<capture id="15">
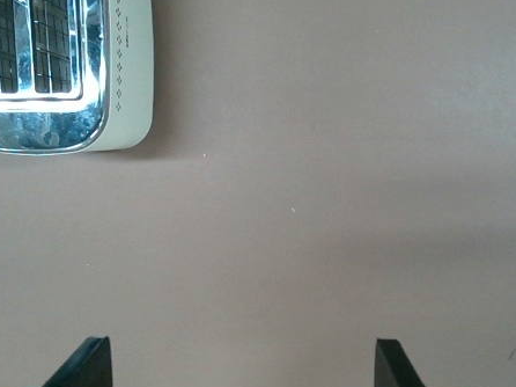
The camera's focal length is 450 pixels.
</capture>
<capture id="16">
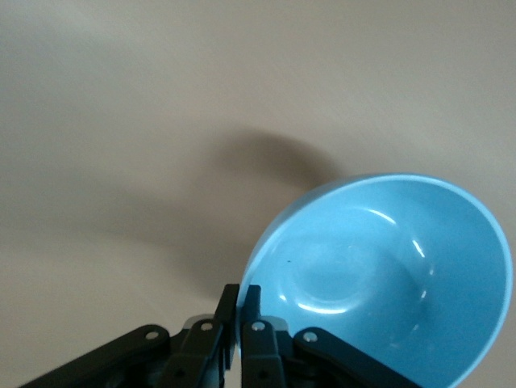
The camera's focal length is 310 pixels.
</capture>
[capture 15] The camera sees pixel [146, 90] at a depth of 55 cm.
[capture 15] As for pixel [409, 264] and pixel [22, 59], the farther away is pixel [409, 264].
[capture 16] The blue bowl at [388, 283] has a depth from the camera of 19 cm.
